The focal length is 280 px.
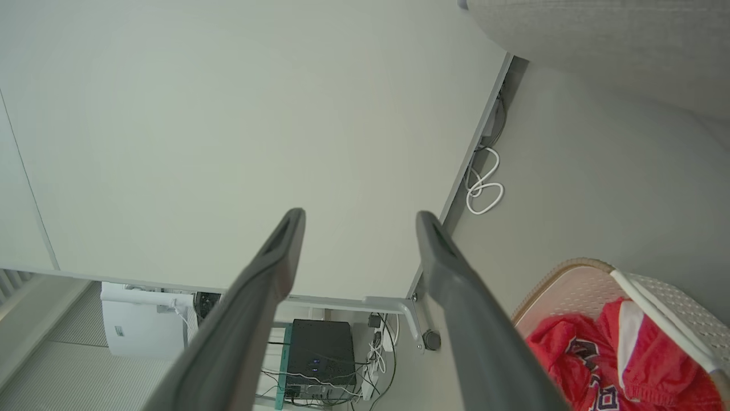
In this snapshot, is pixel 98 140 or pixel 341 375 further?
pixel 341 375

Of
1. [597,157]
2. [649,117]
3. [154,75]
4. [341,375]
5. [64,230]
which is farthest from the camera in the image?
[341,375]

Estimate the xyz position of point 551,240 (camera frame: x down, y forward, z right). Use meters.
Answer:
(0.076, 0.562, 0.388)

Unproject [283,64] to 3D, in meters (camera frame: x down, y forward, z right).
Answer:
(-0.310, 0.619, -0.176)

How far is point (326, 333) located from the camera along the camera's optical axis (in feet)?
7.19

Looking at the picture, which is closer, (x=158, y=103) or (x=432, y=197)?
(x=158, y=103)

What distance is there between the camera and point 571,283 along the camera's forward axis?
37.8cm

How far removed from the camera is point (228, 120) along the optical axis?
2.181ft

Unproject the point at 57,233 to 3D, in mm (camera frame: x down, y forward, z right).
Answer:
(88, 767, -891)

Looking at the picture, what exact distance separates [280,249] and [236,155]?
70.6cm

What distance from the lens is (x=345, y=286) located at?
3.251 feet

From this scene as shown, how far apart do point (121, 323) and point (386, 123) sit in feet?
6.60

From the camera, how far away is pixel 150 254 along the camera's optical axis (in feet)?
2.75

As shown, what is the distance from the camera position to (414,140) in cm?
74.1

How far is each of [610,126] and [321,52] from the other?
22.89 inches

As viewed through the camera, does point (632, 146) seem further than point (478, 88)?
No

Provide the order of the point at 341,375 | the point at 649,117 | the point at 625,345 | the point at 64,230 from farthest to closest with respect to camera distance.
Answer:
1. the point at 341,375
2. the point at 64,230
3. the point at 649,117
4. the point at 625,345

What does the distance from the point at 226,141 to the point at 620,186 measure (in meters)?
0.82

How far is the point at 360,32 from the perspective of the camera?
602mm

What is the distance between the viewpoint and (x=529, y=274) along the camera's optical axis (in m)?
0.60

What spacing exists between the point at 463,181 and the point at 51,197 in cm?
119.2

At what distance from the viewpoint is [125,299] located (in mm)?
1531

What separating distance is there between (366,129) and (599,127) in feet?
1.57
